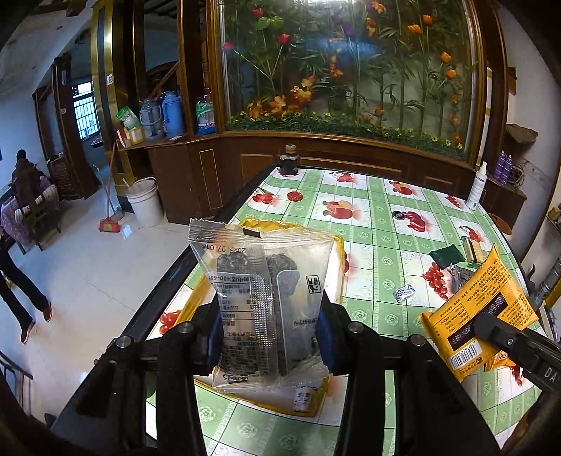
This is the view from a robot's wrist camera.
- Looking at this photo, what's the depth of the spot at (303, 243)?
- About 0.116m
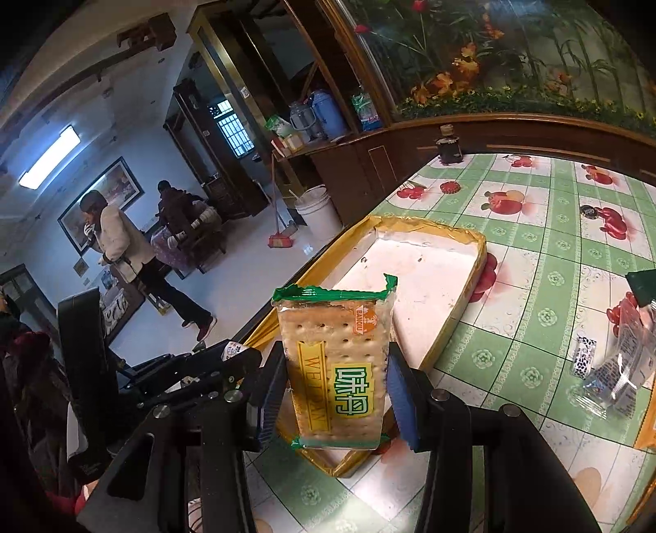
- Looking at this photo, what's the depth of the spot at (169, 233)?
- About 2.668m
